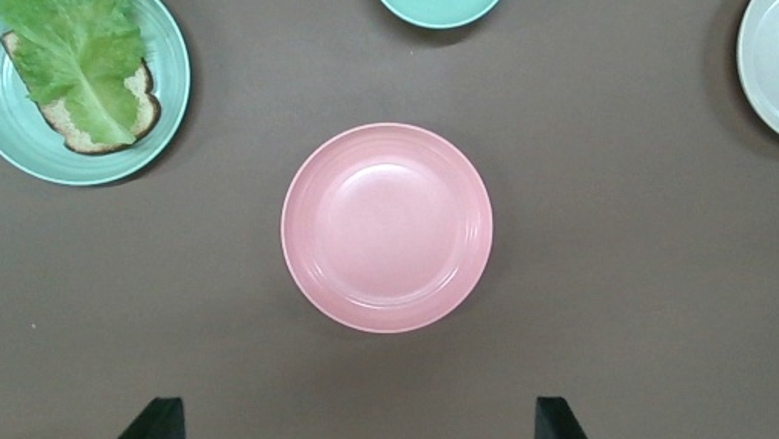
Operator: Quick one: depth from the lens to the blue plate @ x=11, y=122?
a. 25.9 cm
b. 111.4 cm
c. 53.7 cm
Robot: c. 53.7 cm
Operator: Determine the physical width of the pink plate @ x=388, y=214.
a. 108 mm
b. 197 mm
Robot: b. 197 mm
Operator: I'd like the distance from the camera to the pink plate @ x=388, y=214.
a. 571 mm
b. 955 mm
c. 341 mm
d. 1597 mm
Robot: a. 571 mm
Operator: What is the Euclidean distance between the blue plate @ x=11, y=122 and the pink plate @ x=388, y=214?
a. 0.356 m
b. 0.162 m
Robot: a. 0.356 m
